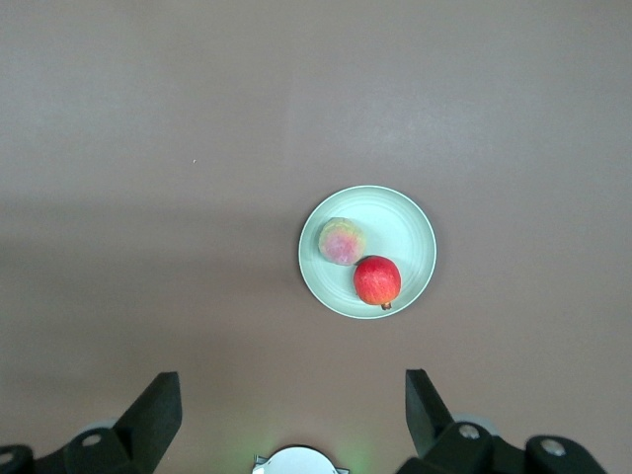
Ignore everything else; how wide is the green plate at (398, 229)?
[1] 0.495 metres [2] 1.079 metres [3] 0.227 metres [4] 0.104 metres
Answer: 3
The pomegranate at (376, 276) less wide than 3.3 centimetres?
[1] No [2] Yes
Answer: 1
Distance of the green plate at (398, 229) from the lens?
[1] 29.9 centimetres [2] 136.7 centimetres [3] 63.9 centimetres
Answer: 3
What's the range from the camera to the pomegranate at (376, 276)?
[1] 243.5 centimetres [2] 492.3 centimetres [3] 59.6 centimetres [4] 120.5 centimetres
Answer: 3
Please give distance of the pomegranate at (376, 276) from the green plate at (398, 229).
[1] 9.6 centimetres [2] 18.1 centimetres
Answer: 1
